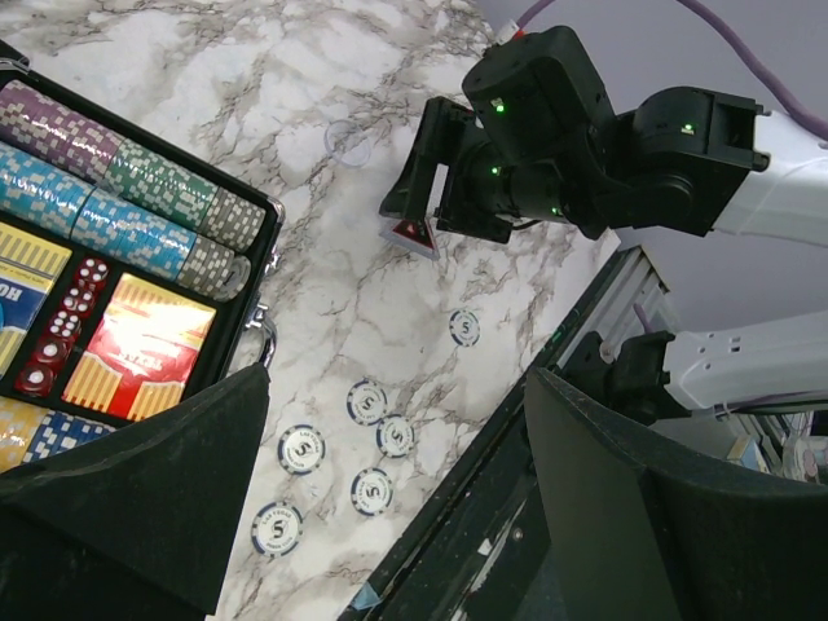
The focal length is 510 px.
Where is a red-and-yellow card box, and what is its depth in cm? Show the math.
Position in the image: (133, 369)
Edges: (113, 415), (166, 289)
Apparent size = √((166 - 113)² + (415 - 289)²) = 137 px
True size ≈ 9.0 cm
Distance from the camera = focal length · true size / apparent size = 510 · 9.0 / 137 = 33.5 cm
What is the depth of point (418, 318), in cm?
51.5
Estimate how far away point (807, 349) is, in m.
0.392
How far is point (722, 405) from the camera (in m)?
0.471
